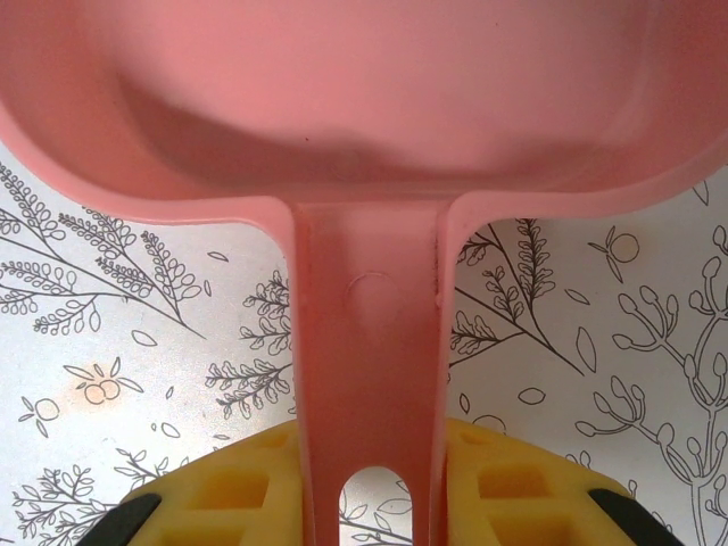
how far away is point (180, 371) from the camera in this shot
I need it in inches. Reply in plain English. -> Seen from the camera, point (180, 371) lies at a depth of 4.2 in.
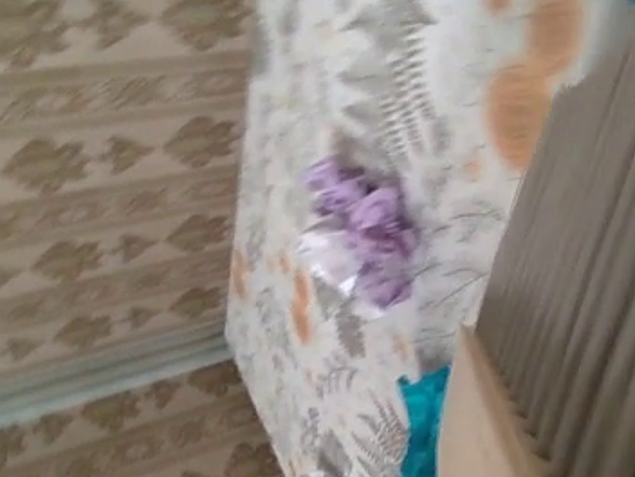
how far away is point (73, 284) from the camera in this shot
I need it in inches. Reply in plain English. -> Seen from the camera, point (73, 284) lies at a depth of 31.4 in.
